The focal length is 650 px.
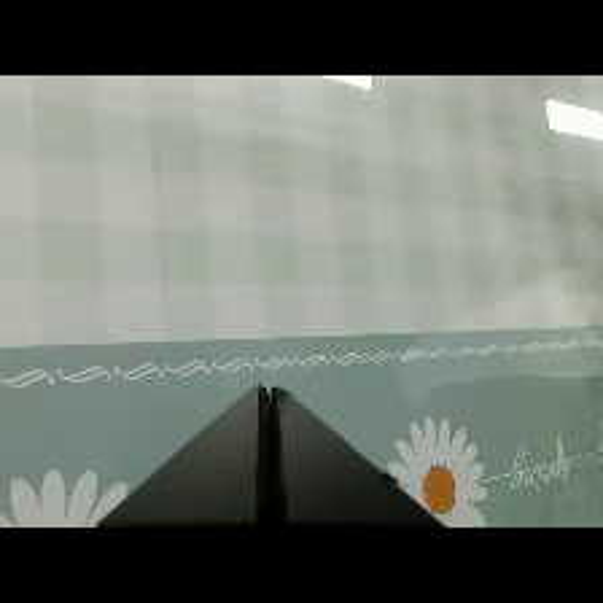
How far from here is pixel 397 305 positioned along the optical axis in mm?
547

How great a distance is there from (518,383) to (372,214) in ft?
0.724

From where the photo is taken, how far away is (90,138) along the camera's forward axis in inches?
16.61

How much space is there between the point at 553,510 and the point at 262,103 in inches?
17.82

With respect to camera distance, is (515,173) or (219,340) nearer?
(219,340)

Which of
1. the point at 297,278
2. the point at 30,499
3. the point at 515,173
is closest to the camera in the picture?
the point at 30,499

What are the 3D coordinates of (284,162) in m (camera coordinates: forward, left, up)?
(0.509, -0.002, 0.117)

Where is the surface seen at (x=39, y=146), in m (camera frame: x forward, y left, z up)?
(0.402, 0.150, 0.103)

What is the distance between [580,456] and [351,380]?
0.297 meters

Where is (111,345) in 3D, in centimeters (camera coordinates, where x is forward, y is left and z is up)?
(40.3, 10.6, -2.1)

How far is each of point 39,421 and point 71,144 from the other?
176mm

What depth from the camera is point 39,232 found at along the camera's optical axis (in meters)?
0.391

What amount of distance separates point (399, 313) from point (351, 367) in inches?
2.91

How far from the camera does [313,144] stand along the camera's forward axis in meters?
0.530

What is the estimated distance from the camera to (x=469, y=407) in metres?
0.570

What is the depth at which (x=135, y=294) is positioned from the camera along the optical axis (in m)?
0.419

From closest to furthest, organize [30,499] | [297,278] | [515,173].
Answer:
[30,499] < [297,278] < [515,173]

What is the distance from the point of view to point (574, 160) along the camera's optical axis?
2.462 ft

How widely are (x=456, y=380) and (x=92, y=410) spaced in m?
0.321

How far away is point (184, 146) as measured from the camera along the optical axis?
1.511ft

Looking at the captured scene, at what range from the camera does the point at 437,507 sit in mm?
526

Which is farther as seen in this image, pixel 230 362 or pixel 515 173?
pixel 515 173

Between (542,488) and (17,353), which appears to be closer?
(17,353)
